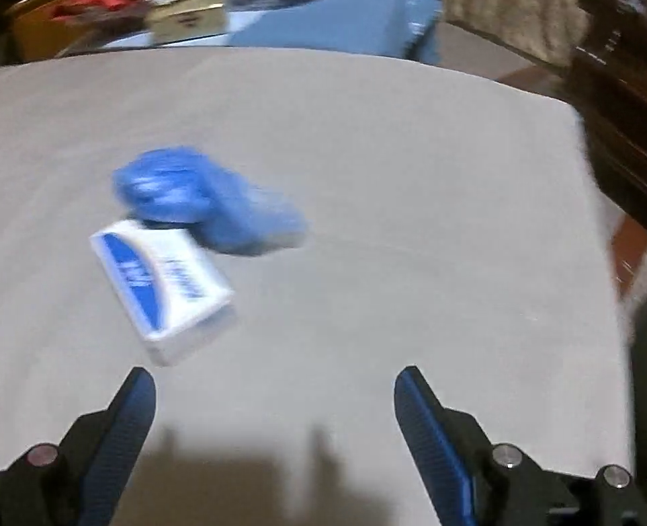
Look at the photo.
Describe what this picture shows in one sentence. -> A robot gripper's two dark fingers reach over a pale-covered table holding a crumpled blue item and a small white and blue box-like object.
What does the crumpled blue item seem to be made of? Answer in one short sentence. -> It seems to be made of thin plastic.
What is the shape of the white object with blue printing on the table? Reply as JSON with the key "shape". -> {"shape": "rectangular block"}
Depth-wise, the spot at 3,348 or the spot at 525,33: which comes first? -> Comparing how far the spot at 3,348 and the spot at 525,33 are from the camera, the nearer is the spot at 3,348.
